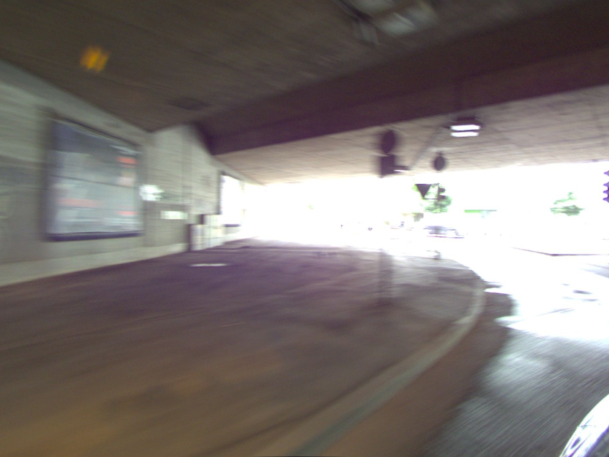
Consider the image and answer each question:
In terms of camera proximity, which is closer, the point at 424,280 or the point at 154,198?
the point at 424,280

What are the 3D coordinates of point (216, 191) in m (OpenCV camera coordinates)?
(-4.48, -1.79, 19.10)

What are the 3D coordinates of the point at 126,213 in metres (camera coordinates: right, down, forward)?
(-5.32, -0.43, 11.21)

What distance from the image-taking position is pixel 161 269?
996 centimetres

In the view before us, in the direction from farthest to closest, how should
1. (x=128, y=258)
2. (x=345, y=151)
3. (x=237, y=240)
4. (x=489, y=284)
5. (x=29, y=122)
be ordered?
(x=237, y=240)
(x=345, y=151)
(x=128, y=258)
(x=489, y=284)
(x=29, y=122)

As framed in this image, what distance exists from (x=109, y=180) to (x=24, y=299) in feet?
16.2

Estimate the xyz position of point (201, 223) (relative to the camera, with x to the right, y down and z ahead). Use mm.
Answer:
(-4518, -213, 16550)

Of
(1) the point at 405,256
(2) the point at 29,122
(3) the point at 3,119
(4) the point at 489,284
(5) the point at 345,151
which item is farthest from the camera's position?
(5) the point at 345,151

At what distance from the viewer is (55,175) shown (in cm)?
837

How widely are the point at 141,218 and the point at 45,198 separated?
3801 mm

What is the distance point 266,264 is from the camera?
1105cm

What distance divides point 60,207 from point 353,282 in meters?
6.86

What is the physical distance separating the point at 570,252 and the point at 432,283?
39.6 ft

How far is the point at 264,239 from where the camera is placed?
2256 centimetres

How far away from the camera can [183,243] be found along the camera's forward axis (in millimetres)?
15362

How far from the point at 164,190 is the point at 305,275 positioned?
7.15 metres

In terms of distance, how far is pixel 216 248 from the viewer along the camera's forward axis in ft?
54.1

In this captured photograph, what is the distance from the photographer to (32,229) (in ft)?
26.0

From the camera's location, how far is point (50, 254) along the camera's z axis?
840 cm

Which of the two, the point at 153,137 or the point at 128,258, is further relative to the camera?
the point at 153,137

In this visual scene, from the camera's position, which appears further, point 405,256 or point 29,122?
point 405,256

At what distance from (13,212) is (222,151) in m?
10.9

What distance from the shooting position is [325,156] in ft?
58.5
